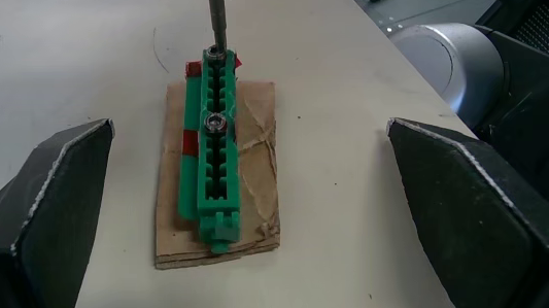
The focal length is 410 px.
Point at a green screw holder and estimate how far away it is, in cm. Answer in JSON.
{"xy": [209, 191], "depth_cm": 8.9}
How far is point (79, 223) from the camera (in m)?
0.082
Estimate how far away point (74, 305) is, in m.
0.078
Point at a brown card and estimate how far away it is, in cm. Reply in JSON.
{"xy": [179, 249], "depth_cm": 8.8}
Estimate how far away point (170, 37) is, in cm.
13.5
